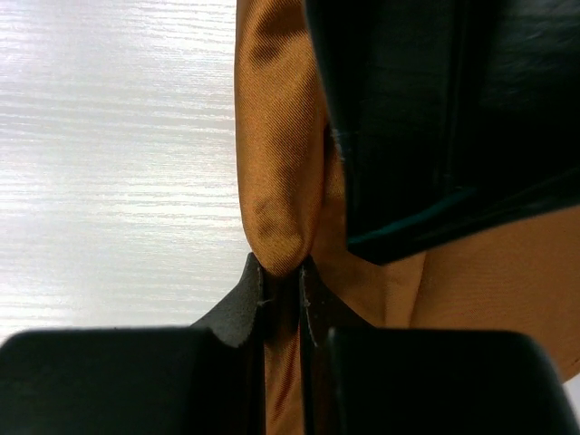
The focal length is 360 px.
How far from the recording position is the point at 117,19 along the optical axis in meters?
0.137

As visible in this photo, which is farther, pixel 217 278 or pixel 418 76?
pixel 217 278

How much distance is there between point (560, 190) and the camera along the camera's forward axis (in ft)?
0.184

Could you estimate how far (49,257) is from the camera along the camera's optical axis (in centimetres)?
16.1

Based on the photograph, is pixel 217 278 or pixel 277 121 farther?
pixel 217 278

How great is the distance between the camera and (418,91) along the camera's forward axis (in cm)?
6.3

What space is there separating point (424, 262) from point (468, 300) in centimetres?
2.7

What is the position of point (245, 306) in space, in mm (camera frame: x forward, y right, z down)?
(95, -12, 24)

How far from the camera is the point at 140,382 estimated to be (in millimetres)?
31

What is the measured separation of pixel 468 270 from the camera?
0.491 ft

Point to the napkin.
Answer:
(276,136)

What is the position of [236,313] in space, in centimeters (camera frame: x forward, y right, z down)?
(9.1, -1.3, 2.4)

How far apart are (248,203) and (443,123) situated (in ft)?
0.277

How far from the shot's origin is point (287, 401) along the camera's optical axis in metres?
0.156

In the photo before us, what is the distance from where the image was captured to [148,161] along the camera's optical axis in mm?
149

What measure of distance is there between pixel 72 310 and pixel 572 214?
0.734ft

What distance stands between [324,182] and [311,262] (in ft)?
0.106

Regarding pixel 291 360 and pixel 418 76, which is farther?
pixel 291 360
